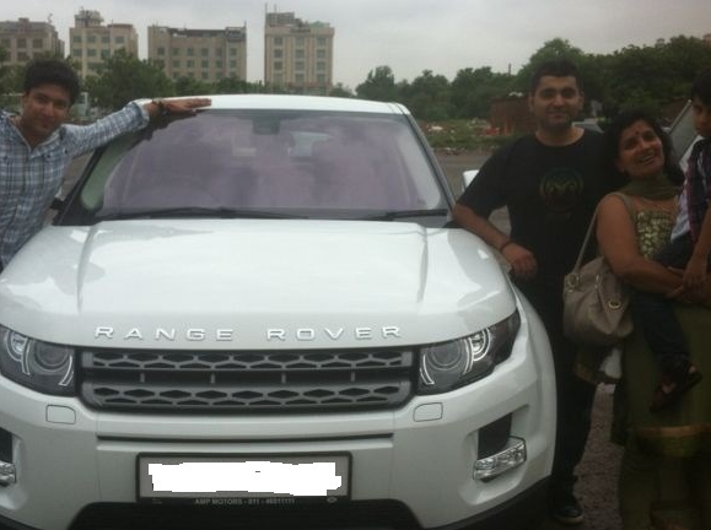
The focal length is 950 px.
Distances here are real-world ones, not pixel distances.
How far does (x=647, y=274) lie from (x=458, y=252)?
0.60 m

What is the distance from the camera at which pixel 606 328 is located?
3.04m

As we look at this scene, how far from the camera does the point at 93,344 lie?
2.42 meters

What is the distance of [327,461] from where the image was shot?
7.87 ft

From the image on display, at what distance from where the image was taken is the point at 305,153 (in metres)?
3.83

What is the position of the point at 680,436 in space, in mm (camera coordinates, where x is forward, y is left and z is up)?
(3013, -1019, -536)

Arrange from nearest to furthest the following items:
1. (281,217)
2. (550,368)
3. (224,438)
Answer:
(224,438) → (550,368) → (281,217)

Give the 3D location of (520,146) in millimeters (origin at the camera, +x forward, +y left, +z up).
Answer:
(3673, -635, 458)

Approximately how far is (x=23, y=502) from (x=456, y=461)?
1123mm

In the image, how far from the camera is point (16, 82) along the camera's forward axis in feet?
194

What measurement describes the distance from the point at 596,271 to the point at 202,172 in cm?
154

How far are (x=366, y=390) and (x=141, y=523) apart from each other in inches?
26.3

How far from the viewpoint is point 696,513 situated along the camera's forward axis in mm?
3231

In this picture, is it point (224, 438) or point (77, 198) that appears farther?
point (77, 198)

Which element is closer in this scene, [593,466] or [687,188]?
[687,188]

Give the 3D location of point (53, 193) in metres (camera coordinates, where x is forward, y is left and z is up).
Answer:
(3.74, 1.20, 0.29)

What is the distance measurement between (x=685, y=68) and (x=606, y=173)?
249 feet

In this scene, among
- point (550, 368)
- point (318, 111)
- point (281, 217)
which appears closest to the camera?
point (550, 368)

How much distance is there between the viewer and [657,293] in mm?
3006

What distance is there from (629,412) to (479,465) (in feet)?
2.62

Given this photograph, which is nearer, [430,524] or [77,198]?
[430,524]

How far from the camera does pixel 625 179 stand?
11.6ft

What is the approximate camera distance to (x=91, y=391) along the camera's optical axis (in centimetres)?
241
